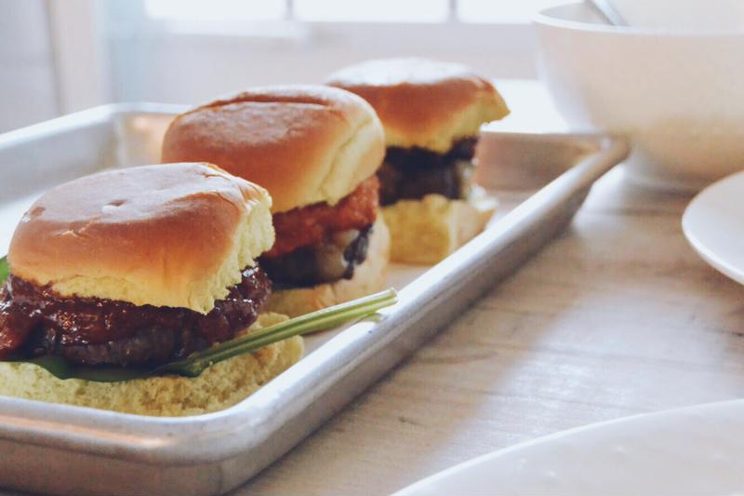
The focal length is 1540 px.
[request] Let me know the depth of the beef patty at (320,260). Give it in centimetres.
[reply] I'd estimate 48.3 centimetres.
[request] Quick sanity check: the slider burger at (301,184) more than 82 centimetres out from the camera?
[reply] nope
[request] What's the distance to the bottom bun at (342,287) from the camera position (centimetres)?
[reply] Estimated at 48.7 centimetres.
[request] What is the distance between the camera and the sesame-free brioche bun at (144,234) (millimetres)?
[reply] Depth: 391 millimetres.
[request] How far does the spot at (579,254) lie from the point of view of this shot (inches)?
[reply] It's 20.5 inches away.
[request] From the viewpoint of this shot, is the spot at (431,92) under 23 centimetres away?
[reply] nope
